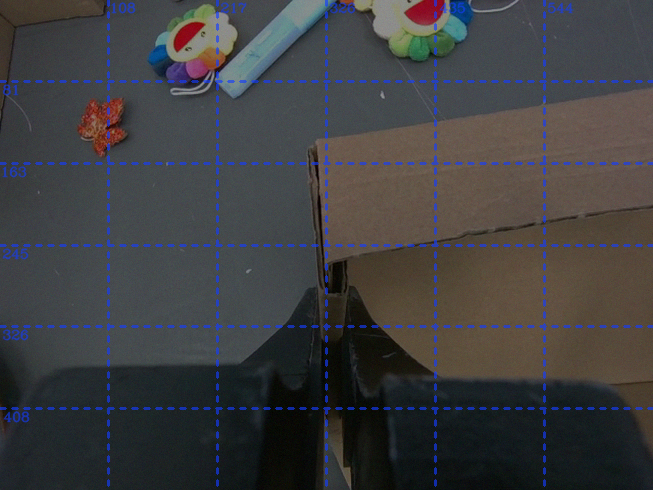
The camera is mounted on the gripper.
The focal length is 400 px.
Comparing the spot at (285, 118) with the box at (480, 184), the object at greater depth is the spot at (285, 118).
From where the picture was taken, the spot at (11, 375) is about 27.5 cm away.
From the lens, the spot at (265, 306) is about 26.7 cm away.
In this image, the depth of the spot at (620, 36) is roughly 28.3 cm.
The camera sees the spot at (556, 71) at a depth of 28.2 cm.
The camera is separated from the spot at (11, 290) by 28.9 cm.
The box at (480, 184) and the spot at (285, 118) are 22.3 cm apart.
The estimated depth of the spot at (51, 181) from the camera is 30.6 cm.
